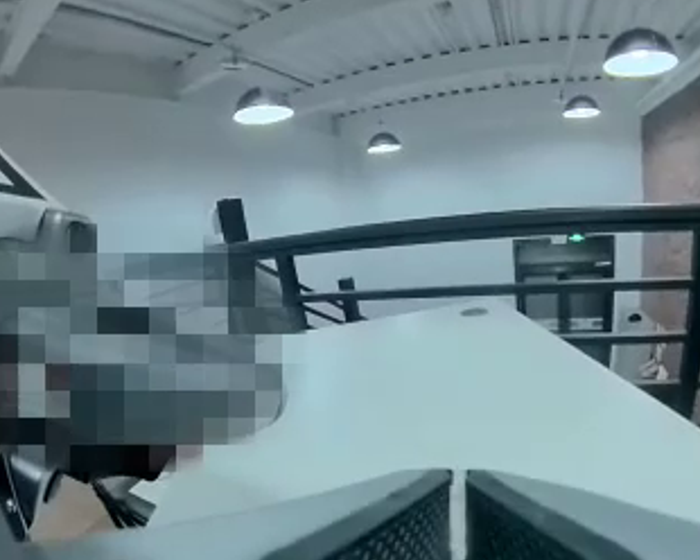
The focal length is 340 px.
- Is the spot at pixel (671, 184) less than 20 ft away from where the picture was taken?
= yes
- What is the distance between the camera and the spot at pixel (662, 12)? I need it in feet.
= 6.6
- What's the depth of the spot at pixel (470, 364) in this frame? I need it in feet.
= 1.7
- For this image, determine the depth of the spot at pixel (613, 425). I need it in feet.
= 0.9
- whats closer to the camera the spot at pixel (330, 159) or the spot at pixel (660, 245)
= spot at pixel (660, 245)
